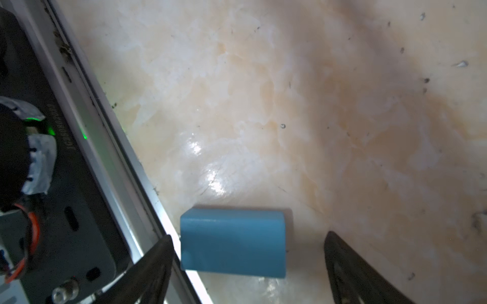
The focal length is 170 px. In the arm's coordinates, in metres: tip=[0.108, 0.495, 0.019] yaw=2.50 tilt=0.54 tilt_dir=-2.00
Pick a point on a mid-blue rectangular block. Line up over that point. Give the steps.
Mid-blue rectangular block: pixel (233, 242)
Going straight down, the gripper lands at: (245, 246)
Offset right in the image ≈ -0.007 m
Offset up in the image ≈ 0.004 m
Image right, in the arm's axes = (cos(yaw), sin(yaw)) = (cos(2.50), sin(2.50)) = (-0.801, 0.598)
Image up, in the arm's axes = (-sin(yaw), cos(yaw)) = (-0.598, -0.801)
Move = offset right × image right + offset up × image up = -0.007 × (-0.801, 0.598) + 0.004 × (-0.598, -0.801) = (0.003, -0.007) m
Target = tip + move = (0.108, 0.495) + (0.003, -0.007) = (0.111, 0.488) m
Length of the move = √(0.003² + (-0.007)²) = 0.008 m
Lined up before moving (within 0.02 m)? 0.008 < 0.02, so yes
